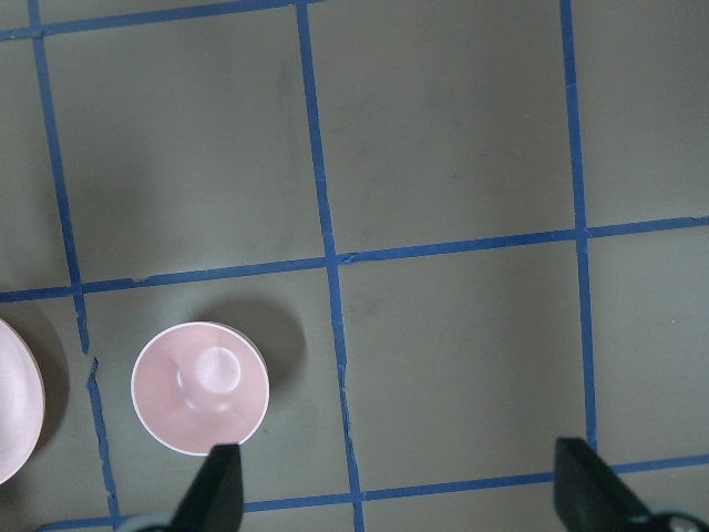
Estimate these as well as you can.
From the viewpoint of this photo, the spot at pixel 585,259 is 48.6 centimeters away.
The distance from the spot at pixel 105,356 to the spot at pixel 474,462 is 37.6 centimeters.
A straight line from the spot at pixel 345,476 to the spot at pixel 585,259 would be 31.4 centimeters long.
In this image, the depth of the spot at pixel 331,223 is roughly 48.2 centimeters.
